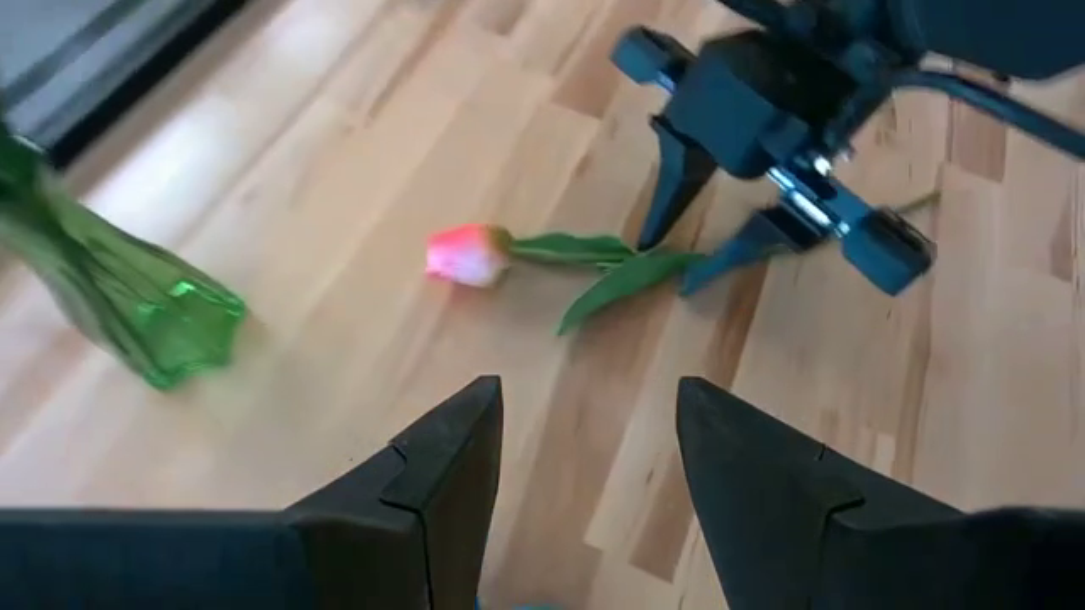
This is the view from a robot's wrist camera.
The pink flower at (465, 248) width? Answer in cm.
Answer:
~3.1 centimetres
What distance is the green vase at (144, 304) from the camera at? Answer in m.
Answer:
~0.255 metres
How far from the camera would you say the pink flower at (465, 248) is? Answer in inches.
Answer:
~11.3 inches
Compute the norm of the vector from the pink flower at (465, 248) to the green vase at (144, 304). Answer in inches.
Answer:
~6.0 inches
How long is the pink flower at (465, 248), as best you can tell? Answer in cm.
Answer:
~4.3 centimetres
